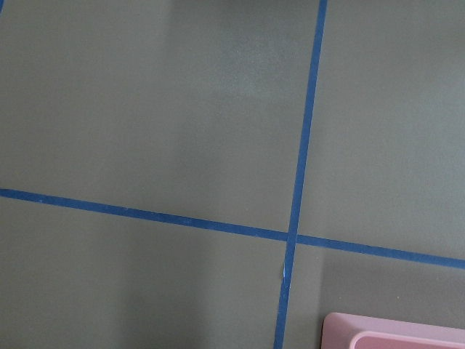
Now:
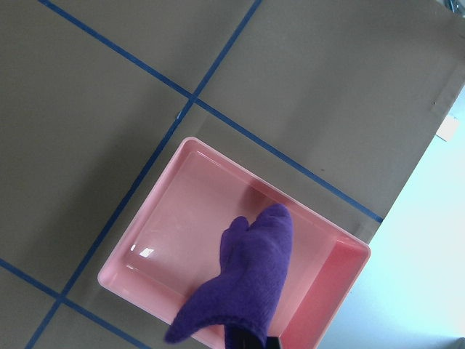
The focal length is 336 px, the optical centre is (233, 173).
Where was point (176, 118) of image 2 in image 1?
[283, 275]
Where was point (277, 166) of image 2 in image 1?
[448, 280]
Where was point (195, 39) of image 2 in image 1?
[259, 157]
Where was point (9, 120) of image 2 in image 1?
out of view
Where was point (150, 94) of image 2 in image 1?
[234, 259]
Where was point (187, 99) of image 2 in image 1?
[284, 243]
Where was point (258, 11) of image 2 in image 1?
[321, 85]
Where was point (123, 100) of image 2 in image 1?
[201, 285]
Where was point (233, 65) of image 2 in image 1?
[323, 167]
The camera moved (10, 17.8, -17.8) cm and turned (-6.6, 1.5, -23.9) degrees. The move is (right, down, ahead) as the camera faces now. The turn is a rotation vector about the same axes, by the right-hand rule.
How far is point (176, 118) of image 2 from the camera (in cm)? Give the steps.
In image 1: (283, 275)
Lens distortion: small
Without the rotation = (283, 275) rotated by (6.6, -1.5, 23.9) degrees = (237, 244)
Shift in y = 244 − 118 = 126 px
Pixels from centre = 244 − 173 = 71 px
Depth = (focal length × move down − pixels from centre × move ahead) ÷ shift = (336 × 17.8 − 71 × (-17.8)) ÷ 126 = (5980.8 − (-1263.8)) ÷ 126 = 7244.6 ÷ 126 = 57.5 cm
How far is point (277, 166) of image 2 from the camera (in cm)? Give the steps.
In image 1: (448, 280)
Lens distortion: small
Without the rotation = (448, 280) rotated by (6.6, -1.5, 23.9) degrees = (377, 309)
Shift in y = 309 − 166 = 143 px
Pixels from centre = 309 − 173 = 136 px
Depth = (focal length × move down − pixels from centre × move ahead) ÷ shift = (336 × 17.8 − 136 × (-17.8)) ÷ 143 = (5980.8 − (-2420.8)) ÷ 143 = 8401.6 ÷ 143 = 58.8 cm
